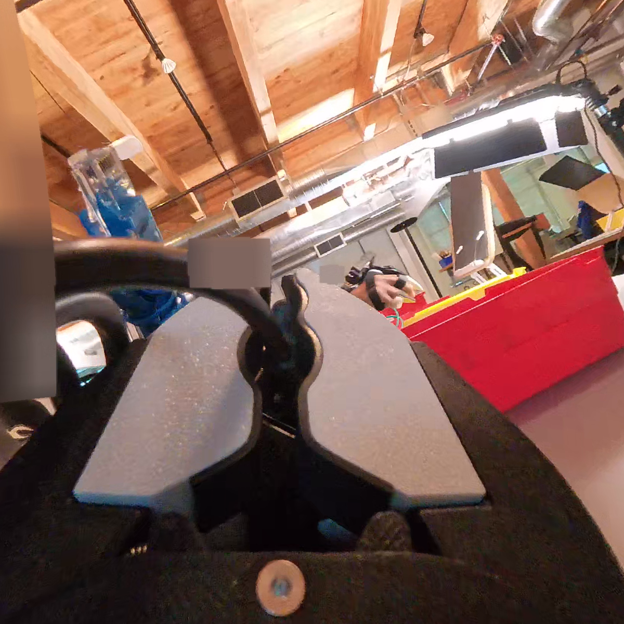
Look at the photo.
Input: 0.2 meters — is point (397, 392) closer than that to the camera?
Output: yes
Input: If I'm looking through this camera, how far away is point (619, 270)? A rough figure will do. Reply in plain English.
Output: I'd say 3.1 meters.
Input: how much farther is point (458, 112) compared to point (137, 35)
A rough figure will do. Reply in plain English.
Output: 2.2 meters behind.
Input: what is distance of point (425, 26) to the camera
A rough figure will do. Reply in plain English.
Output: About 4.4 meters from the camera.
Input: Point (148, 493) and point (458, 112): distance? A rough figure will do. Reply in plain English.
Output: Roughly 5.8 meters.
